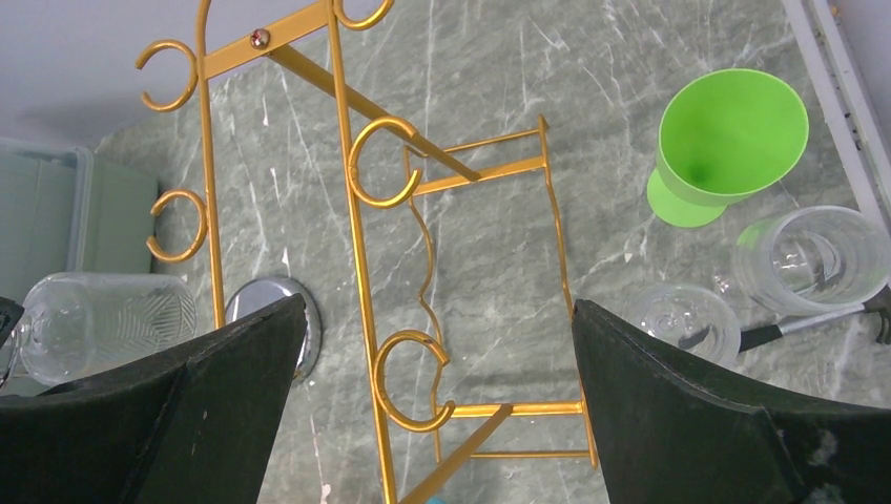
Question: Is the gripper's aim off the gold rack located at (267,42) by no more than 2 inches?
Answer: No

Question: Does the green cup sit on the left-hand side of the gripper in this picture?
Answer: No

Question: How far is the gold rack in front of your fingers, counting only the gripper's forward direction (inches)?
Answer: 4.6

Question: Tool tip moves 20 inches along its heading. Still short of the green cup afterwards?
Answer: No

